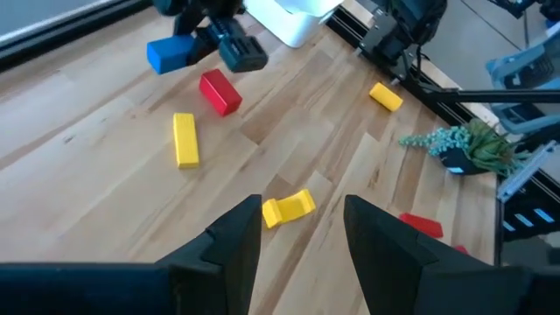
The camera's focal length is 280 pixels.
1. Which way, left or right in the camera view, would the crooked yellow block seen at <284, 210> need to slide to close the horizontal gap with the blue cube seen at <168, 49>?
left
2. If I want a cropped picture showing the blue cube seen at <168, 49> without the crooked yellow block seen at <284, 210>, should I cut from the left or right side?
right
